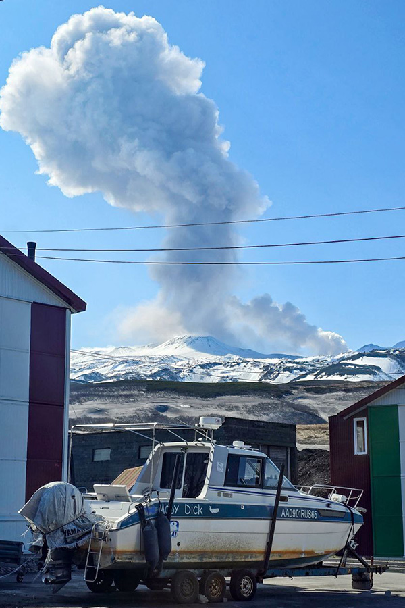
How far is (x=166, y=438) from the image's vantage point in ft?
129

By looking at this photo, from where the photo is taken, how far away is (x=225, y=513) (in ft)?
51.9

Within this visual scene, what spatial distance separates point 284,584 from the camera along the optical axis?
19.6 metres

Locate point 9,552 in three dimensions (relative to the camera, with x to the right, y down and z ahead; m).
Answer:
(-3.99, 5.14, 16.52)

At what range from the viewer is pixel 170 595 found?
51.8 ft

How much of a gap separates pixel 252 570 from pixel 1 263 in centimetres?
1235

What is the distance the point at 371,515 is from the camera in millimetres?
32938

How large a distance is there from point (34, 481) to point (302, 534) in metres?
9.38

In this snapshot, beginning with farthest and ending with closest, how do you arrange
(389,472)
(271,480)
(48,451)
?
(389,472) > (48,451) > (271,480)

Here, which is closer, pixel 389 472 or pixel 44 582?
pixel 44 582

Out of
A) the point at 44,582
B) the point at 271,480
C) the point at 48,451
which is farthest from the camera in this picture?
the point at 48,451

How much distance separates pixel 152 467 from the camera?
675 inches

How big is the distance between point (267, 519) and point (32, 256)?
1412 centimetres

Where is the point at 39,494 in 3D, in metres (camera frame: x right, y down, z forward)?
(-3.00, 3.51, 14.73)

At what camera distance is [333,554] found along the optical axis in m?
18.0

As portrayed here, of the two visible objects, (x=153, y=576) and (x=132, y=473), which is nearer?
(x=153, y=576)

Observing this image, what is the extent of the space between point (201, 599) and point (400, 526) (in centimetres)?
1869

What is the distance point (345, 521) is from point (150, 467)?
467cm

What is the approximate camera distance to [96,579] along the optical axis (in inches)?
605

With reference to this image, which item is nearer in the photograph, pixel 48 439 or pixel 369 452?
pixel 48 439

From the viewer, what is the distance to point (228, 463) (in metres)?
16.6

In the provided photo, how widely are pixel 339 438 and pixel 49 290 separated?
52.9 ft

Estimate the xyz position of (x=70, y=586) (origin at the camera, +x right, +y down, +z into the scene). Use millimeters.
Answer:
(-2947, 6294, 17859)
